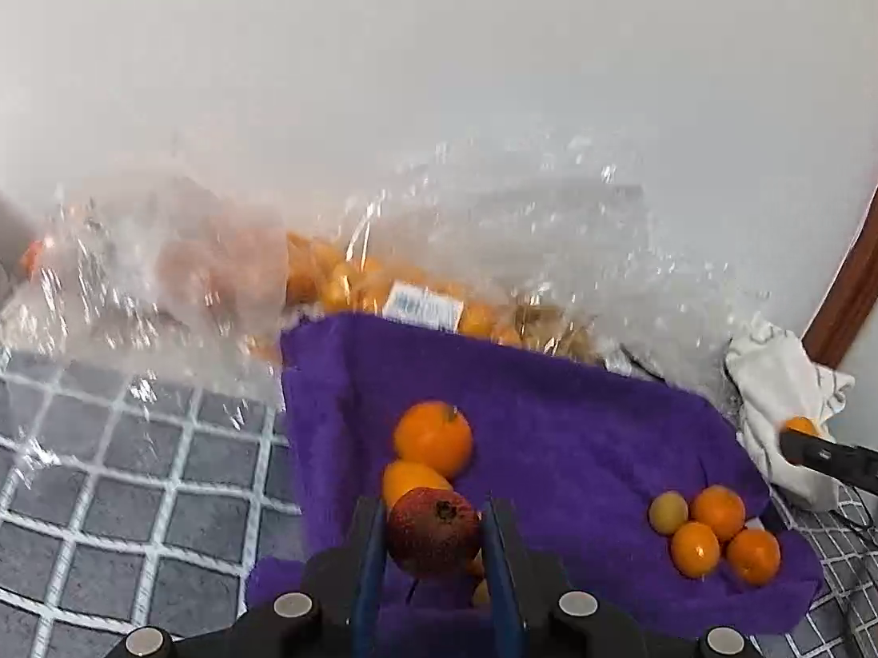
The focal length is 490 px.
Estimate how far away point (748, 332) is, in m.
0.556
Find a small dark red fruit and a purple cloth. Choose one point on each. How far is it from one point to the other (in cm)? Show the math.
Small dark red fruit: at (433, 525), depth ≈ 11.1 cm
Purple cloth: at (580, 446), depth ≈ 33.8 cm
Gap in the image plane ≈ 10.5 cm
Depth gap = 33.8 - 11.1 = 22.7 cm
Straight-line distance = √(gap in the image plane² + depth gap²) = √(10.5² + 22.7²) = 25.0 cm
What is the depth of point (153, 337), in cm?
24.8
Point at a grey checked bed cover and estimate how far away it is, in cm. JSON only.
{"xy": [153, 468], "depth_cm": 21.1}
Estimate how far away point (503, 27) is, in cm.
34.3
